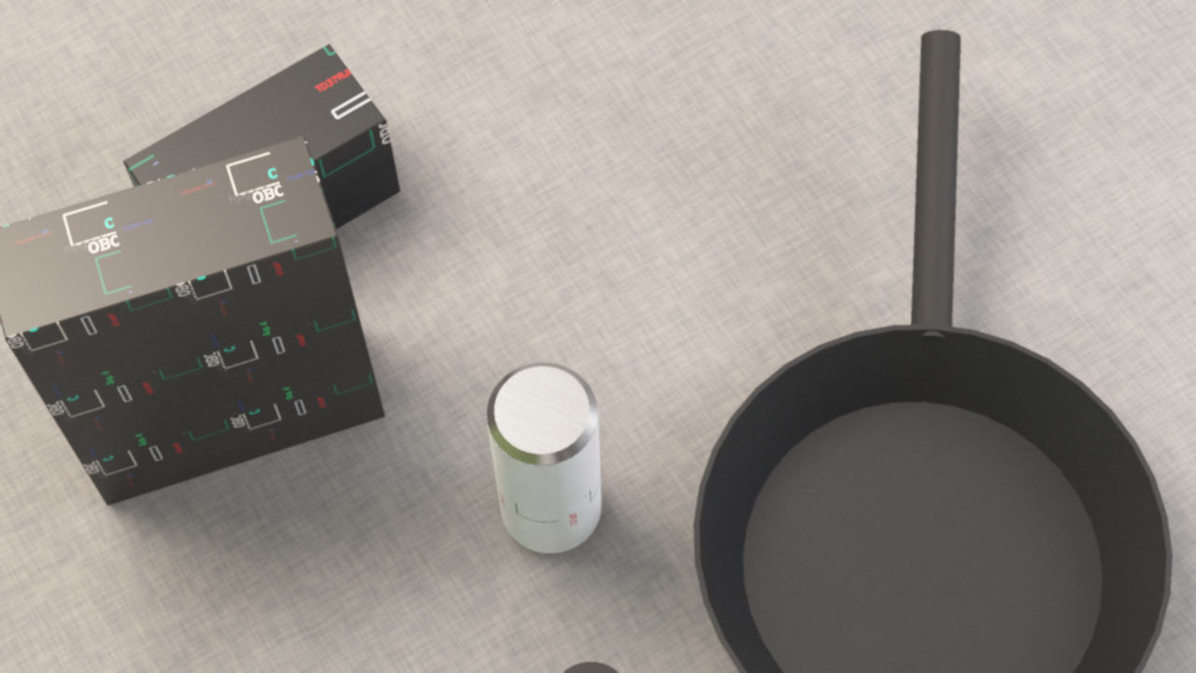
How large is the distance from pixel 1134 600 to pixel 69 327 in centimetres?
54.0

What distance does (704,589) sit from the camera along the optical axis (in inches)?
43.13

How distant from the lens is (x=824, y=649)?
44.25 inches

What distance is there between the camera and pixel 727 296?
3.982 ft

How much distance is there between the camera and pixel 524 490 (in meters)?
1.069

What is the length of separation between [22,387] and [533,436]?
0.326 meters

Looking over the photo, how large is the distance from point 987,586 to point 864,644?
72 mm

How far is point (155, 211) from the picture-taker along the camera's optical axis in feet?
3.286

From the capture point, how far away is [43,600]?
1.145 m

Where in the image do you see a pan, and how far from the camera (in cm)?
[931,489], 116.0 cm

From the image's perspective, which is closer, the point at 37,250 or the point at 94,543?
the point at 37,250

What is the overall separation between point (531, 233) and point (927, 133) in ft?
0.742

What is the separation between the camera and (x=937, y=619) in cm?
113.0

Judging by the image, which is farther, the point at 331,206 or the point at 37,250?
the point at 331,206

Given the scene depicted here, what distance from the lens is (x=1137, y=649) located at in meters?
1.085

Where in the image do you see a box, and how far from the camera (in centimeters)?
(190, 321), 101.8 centimeters

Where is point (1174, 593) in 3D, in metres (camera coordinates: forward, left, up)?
(1.138, -0.299, -0.133)

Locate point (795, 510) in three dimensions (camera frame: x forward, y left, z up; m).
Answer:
(1.156, -0.104, -0.092)

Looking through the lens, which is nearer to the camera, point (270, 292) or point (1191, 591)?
point (270, 292)
